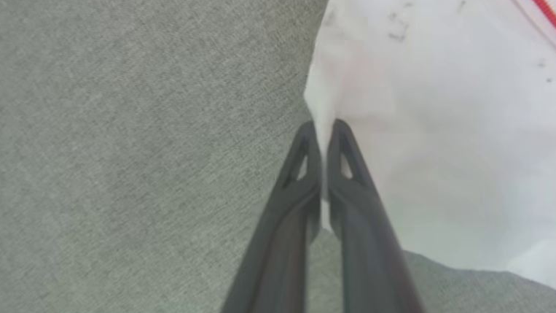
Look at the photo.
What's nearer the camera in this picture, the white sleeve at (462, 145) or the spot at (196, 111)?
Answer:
white sleeve at (462, 145)
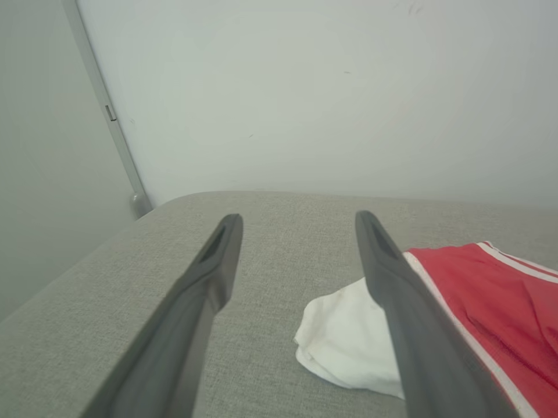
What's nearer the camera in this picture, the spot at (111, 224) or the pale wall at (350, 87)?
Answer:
pale wall at (350, 87)
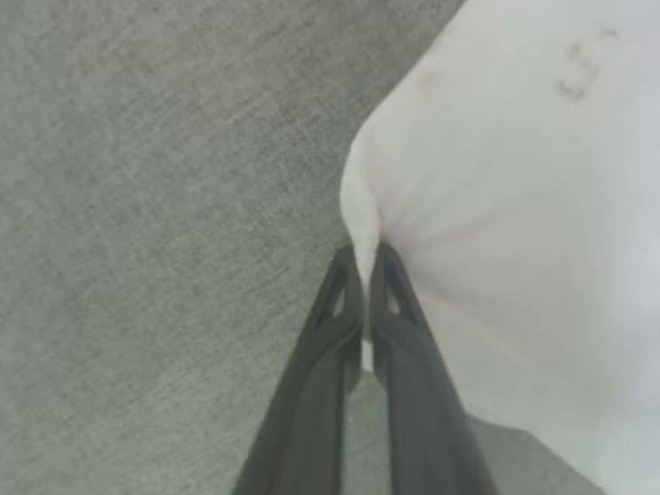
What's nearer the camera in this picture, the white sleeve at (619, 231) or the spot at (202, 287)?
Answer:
white sleeve at (619, 231)
